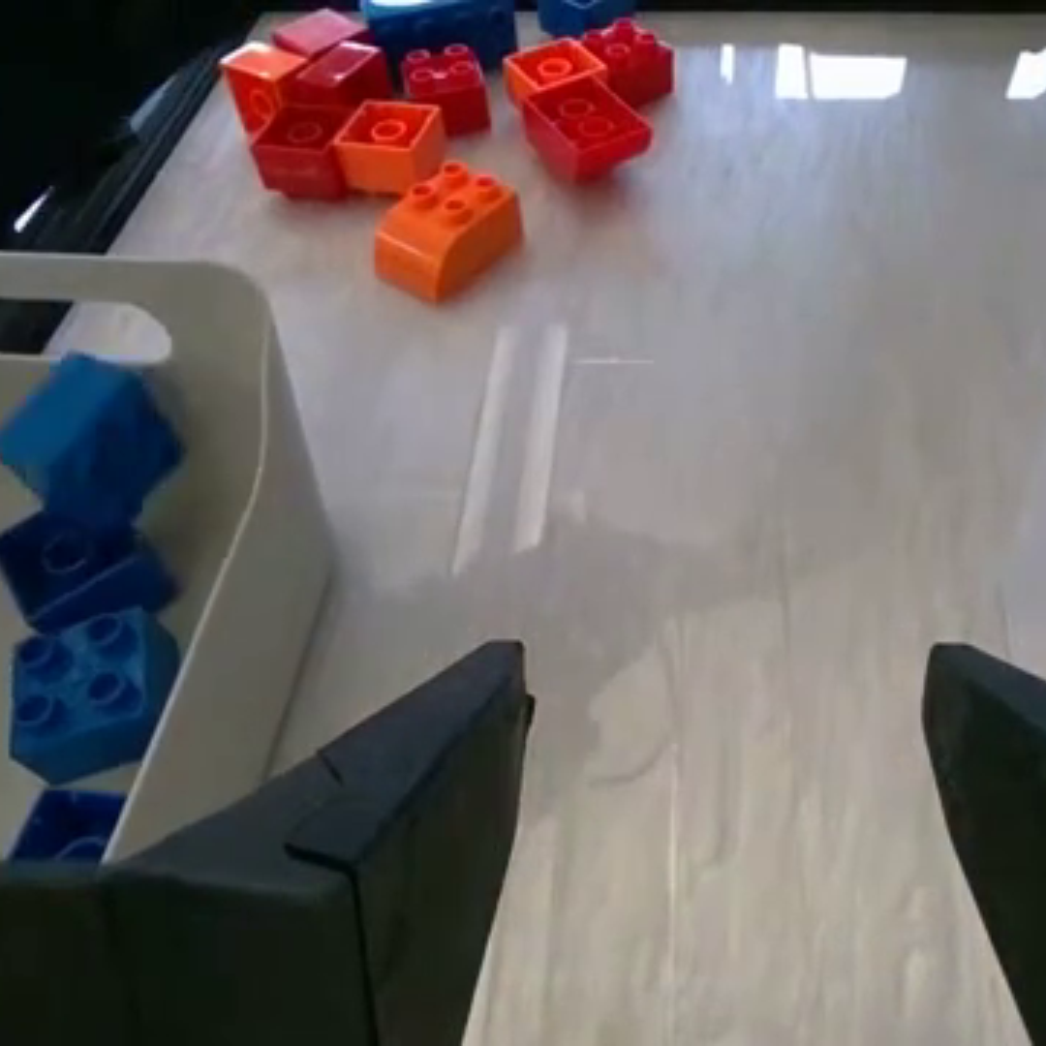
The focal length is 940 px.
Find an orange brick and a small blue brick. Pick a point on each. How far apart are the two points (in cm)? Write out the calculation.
Orange brick: at (448, 230), depth ~ 32.1 cm
Small blue brick: at (88, 446), depth ~ 22.2 cm
Offset in the image plane ~ 10.7 cm
Depth offset = 32.1 - 22.2 = 9.9 cm
Straight-line distance = sqrt(offset in the image plane**2 + depth offset**2) = sqrt(10.7**2 + 9.9**2) = 14.6 cm
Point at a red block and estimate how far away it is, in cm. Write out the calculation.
Location: (443, 82)
Opposite edges: (409, 98), (483, 83)
Size in the image = sqrt((483 - 409)**2 + (98 - 83)**2) = 76 px
True size ~ 3.1 cm
Distance = focal length * true size / size in the image = 940 * 3.1 / 76 = 38.3 cm
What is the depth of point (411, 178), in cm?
35.7
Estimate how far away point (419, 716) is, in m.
0.085
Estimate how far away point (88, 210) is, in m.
0.357
